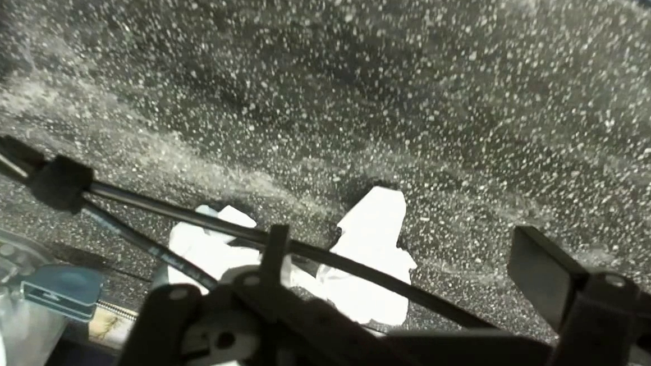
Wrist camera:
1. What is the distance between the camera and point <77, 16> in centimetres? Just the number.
23.5
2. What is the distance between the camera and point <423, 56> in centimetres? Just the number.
22.1
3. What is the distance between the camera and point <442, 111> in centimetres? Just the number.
24.2
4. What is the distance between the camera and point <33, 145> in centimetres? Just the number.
31.1
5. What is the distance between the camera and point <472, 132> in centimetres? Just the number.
24.9
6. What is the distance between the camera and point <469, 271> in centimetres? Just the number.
33.9
